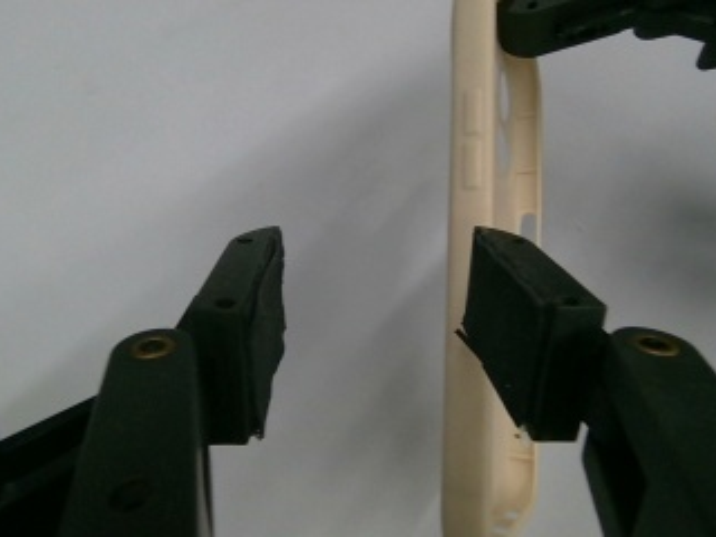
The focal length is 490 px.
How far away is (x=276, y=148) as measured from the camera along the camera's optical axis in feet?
0.83

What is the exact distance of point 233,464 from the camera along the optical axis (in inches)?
7.34

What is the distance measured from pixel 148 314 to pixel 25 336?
0.04 m

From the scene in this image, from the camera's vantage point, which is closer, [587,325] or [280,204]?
[587,325]

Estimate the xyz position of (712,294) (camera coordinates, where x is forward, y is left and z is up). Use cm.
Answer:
(29.8, -21.5, -1.6)

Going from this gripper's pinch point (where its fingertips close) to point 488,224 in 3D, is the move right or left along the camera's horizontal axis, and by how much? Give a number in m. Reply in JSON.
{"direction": "right", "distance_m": 0.026}

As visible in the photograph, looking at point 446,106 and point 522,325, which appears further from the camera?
point 446,106

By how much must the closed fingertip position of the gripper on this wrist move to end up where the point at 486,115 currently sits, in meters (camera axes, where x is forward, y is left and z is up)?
(0.026, -0.029, 0.045)

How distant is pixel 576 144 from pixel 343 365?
8.67 inches

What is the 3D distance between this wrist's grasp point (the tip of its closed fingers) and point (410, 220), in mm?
150

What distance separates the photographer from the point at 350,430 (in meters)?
0.20

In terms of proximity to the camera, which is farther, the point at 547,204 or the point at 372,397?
the point at 547,204

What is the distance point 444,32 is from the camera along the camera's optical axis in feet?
1.08

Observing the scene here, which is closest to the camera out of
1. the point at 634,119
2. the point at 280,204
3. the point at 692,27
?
the point at 692,27

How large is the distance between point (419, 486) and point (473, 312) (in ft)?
0.43

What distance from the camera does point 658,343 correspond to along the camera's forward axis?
0.245 ft

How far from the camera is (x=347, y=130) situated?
0.888ft

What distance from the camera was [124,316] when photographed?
0.646 feet

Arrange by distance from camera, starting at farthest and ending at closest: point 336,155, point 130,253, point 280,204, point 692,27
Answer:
point 336,155
point 280,204
point 130,253
point 692,27

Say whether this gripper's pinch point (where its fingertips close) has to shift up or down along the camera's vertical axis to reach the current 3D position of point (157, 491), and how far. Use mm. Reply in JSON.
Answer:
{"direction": "down", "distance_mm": 21}

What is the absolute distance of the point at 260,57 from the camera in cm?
27.5

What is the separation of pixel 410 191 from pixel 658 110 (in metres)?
0.23

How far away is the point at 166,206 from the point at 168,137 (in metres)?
0.04

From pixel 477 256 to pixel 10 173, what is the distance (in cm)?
21.1

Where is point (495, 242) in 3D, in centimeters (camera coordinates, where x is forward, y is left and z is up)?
(9.7, -2.7, 0.5)

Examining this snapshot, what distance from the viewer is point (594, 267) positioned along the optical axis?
280 mm

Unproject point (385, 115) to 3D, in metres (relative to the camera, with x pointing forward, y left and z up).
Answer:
(0.284, -0.016, 0.089)
